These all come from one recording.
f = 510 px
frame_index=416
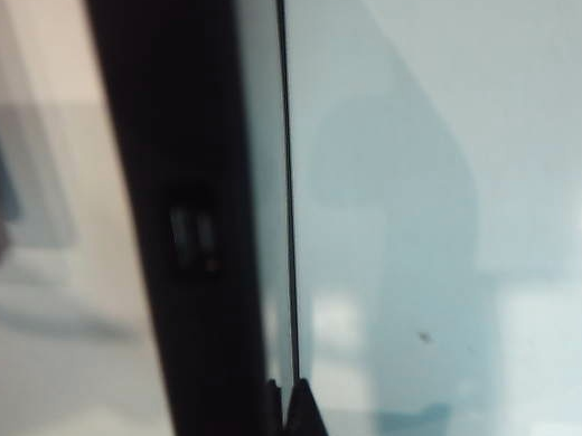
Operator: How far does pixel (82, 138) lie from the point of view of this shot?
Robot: Close to 0.131 meters.
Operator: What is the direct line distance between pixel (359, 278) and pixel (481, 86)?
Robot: About 0.059 meters.
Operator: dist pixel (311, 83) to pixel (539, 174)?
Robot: Around 0.057 meters, point to point.
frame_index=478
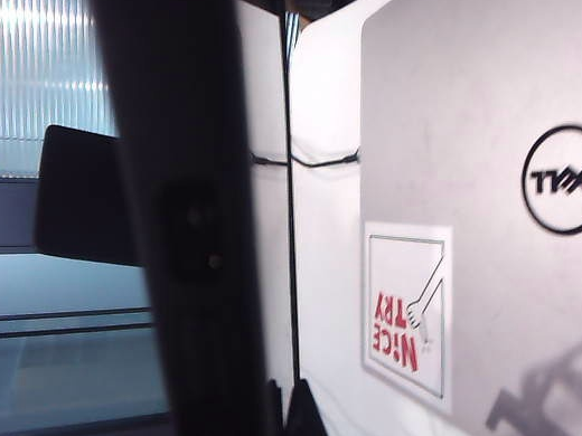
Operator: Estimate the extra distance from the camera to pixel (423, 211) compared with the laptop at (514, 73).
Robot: by 0.063 meters
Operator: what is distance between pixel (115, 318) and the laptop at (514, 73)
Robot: ~3.560 meters
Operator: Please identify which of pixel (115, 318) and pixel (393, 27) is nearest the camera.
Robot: I'd say pixel (393, 27).
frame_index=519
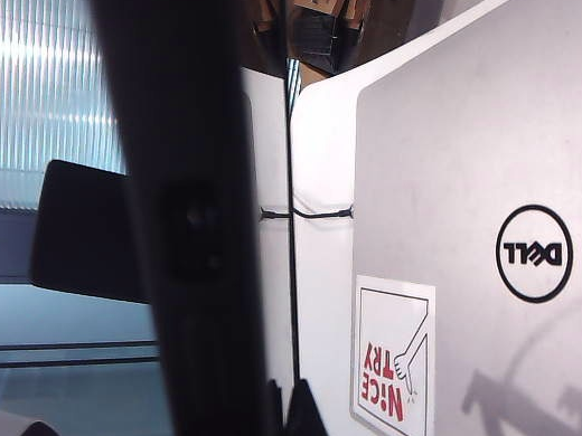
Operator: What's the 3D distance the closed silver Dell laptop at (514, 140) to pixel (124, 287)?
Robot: 1.305 meters
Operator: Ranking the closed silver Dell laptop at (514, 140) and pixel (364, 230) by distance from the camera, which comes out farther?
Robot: Pixel (364, 230), it's more distant.
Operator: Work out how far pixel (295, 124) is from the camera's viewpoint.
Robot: 0.542 meters.
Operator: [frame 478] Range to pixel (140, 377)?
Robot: It's roughly 3.355 meters from the lens.
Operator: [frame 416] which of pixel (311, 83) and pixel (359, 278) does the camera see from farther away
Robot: Farther: pixel (359, 278)
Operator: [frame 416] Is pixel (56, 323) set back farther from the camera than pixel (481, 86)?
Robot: Yes
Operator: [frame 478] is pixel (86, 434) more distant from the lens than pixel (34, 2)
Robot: Yes
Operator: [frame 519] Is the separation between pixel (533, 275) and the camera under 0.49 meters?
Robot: Yes
